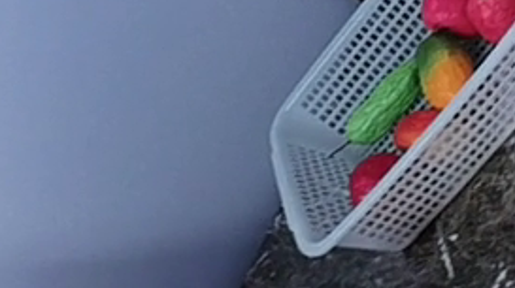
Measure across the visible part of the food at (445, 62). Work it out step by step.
Real span ≈ 5.7 cm
Edge pixels: (421, 87), (461, 47)
Span in pixels = sqrt((461 - 421)^2 + (87 - 47)^2) = 57 px
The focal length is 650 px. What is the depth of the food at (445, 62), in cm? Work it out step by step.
Distance = focal length * real span / span in pixels = 650 * 5.7 / 57 = 65.0 cm
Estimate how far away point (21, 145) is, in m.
0.79
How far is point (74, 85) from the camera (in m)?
0.83
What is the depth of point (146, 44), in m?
0.88
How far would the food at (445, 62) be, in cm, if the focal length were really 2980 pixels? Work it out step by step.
Distance = focal length * real span / span in pixels = 2980 * 5.7 / 57 = 298.0 cm
